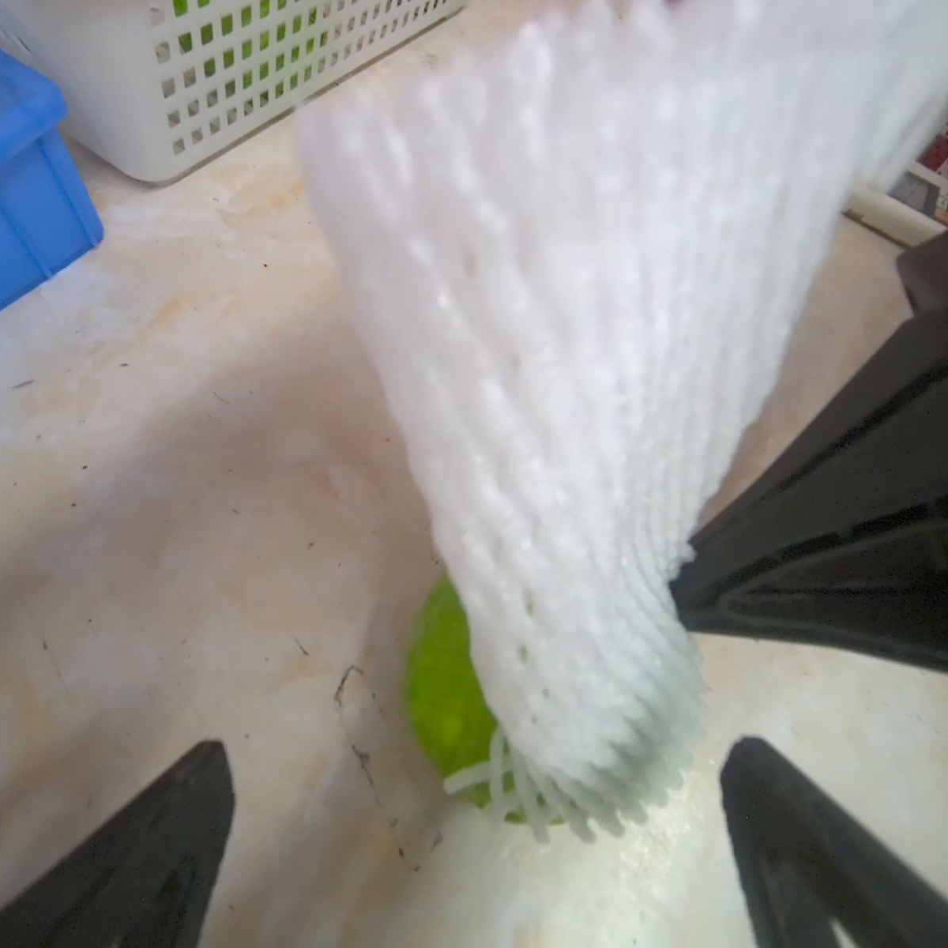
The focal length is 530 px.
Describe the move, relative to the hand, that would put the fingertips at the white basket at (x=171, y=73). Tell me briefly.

Move 4.8 inches left, 4.9 inches up and 7.5 inches forward.

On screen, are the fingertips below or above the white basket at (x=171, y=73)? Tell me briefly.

The fingertips appear below the white basket at (x=171, y=73) in the photo.

